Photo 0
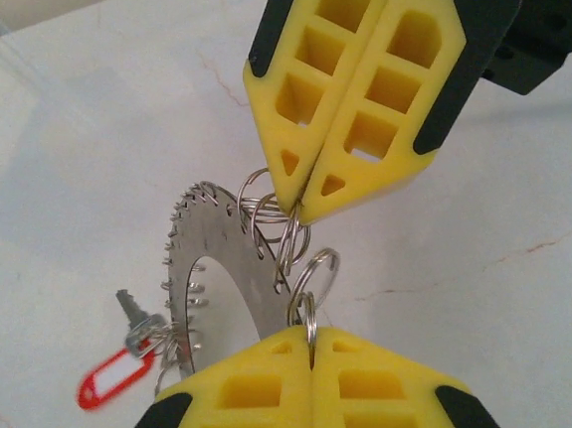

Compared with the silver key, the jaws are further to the right in the image.
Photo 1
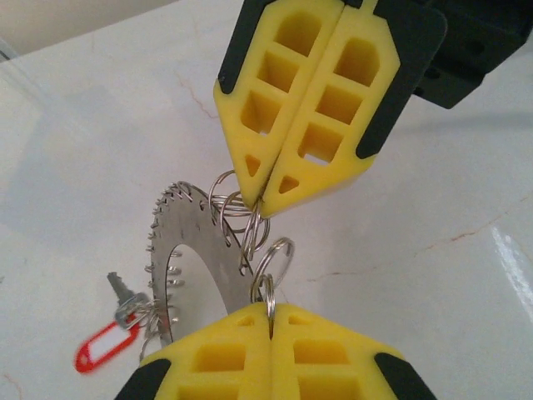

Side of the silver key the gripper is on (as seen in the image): right
